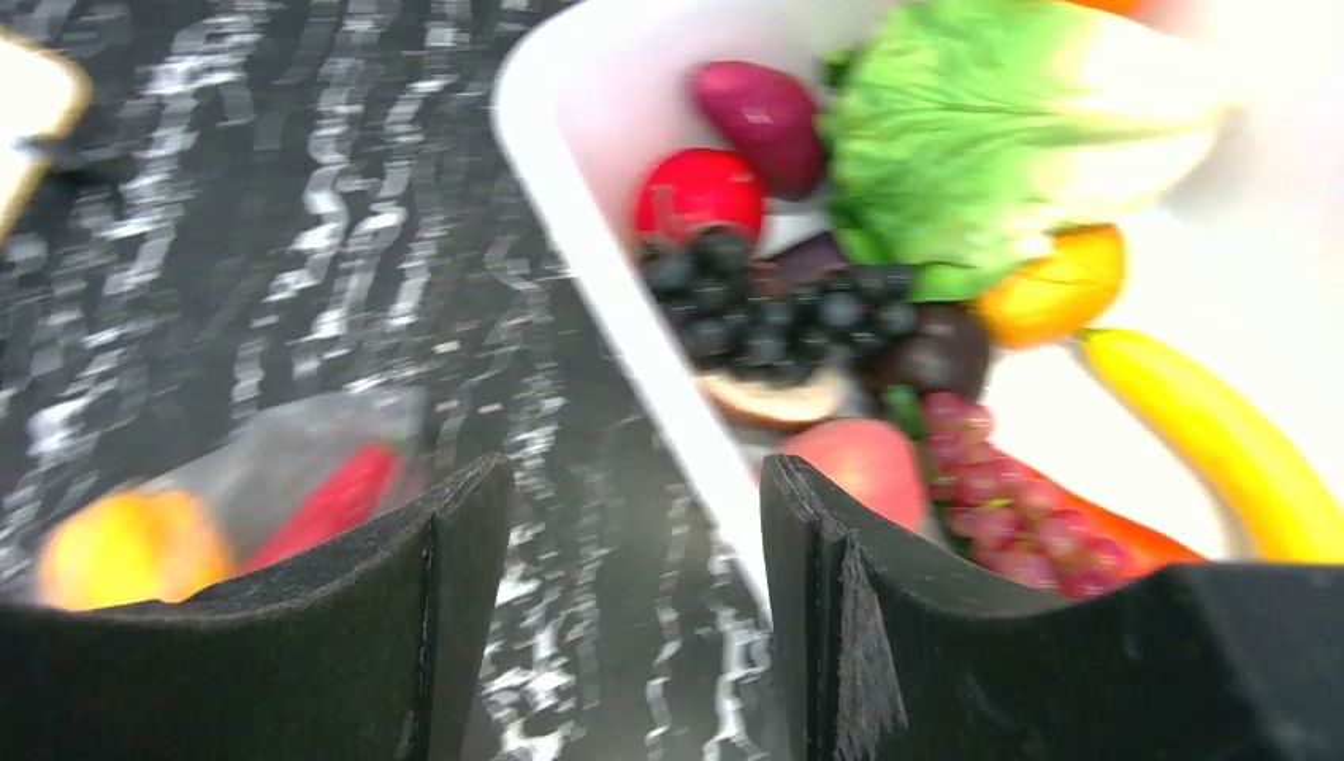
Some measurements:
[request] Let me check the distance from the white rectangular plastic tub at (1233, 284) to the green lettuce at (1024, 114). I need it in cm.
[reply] 16.3 cm
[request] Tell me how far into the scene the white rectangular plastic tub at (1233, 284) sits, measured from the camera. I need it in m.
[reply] 0.347 m
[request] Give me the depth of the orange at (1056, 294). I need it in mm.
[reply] 323 mm
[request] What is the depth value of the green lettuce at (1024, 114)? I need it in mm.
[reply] 287 mm
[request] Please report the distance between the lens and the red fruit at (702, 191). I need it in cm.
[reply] 33.0 cm
